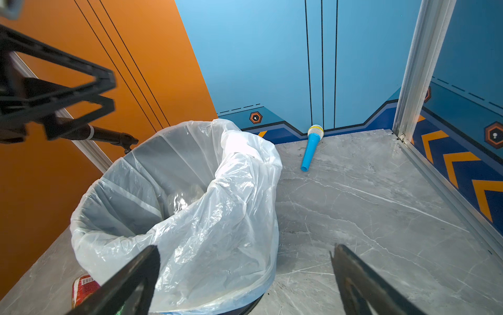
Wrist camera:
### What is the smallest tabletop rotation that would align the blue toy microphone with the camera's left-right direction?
roughly 66°

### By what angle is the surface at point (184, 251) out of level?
roughly 52°

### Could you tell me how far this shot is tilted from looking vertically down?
roughly 53°

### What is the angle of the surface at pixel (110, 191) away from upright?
roughly 21°

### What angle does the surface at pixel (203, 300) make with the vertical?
roughly 4°

